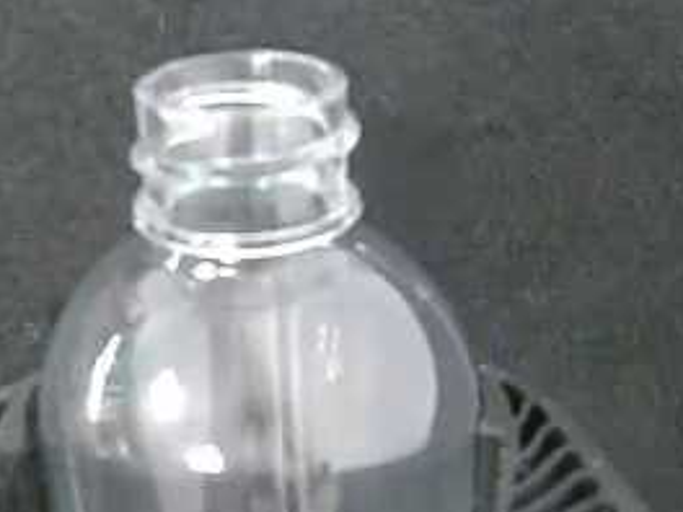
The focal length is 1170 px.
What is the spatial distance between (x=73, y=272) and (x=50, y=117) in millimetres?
31

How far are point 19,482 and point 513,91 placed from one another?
128 millimetres

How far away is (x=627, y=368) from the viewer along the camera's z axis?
0.207 meters

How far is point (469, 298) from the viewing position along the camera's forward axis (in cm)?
21.0

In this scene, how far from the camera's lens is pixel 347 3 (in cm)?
22.6

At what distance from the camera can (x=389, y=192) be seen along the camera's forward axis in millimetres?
215

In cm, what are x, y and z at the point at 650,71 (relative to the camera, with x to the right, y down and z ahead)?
(5.7, -3.4, 22.1)

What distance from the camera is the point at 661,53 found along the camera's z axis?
0.728 ft

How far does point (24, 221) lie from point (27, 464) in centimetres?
9.5

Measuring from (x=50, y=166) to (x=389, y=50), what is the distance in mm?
68

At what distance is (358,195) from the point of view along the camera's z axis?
8.47 inches

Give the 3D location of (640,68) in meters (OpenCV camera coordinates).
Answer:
(0.055, -0.035, 0.221)

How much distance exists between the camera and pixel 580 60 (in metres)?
0.221

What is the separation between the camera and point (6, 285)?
0.697ft

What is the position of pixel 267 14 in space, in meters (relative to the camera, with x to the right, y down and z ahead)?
(-0.014, -0.046, 0.226)

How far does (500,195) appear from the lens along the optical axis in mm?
214
